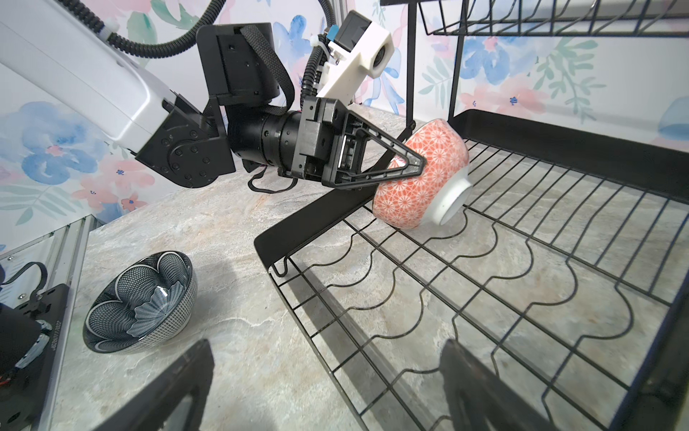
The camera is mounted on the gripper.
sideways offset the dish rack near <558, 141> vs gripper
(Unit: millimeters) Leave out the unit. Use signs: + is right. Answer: +303
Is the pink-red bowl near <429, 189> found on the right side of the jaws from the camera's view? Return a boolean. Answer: True
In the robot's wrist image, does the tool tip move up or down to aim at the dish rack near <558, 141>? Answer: up
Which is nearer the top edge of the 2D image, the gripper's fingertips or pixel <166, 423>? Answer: The gripper's fingertips
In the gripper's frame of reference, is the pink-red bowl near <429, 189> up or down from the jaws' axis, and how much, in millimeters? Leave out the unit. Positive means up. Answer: +10
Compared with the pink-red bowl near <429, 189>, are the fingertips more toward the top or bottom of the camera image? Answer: Bottom
